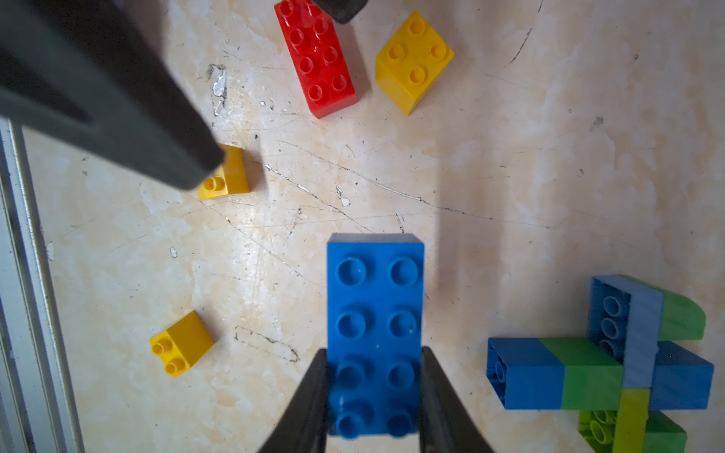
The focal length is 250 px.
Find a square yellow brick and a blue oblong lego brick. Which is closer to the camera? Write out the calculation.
Square yellow brick: pixel (414, 57), depth ≈ 14.1 cm
Blue oblong lego brick: pixel (640, 299), depth ≈ 16.3 cm
Depths: 14.1 < 16.3
Answer: square yellow brick
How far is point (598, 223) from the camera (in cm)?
18.9
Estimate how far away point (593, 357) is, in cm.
17.8
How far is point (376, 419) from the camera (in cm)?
8.5
